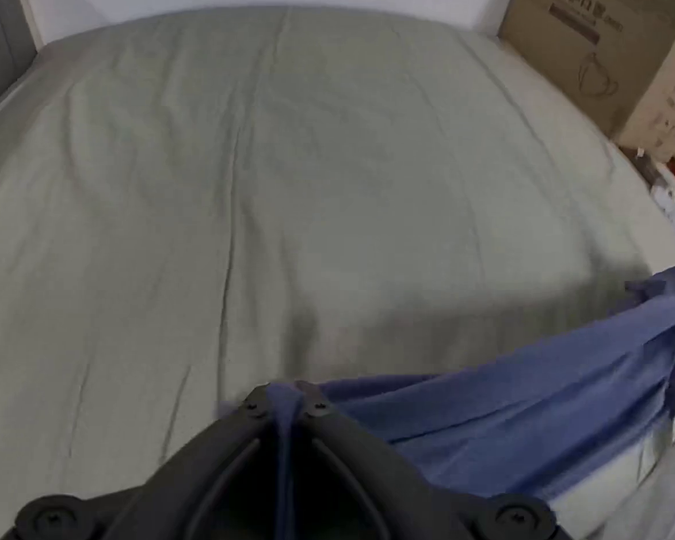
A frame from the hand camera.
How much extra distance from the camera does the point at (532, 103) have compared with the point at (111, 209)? 31.2 cm
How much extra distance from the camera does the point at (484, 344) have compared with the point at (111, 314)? 4.7 cm
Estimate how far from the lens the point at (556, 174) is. 45.1 cm
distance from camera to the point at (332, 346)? 25.6 cm
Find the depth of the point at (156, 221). 28.4 cm
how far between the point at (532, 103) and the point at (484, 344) 61.5 cm
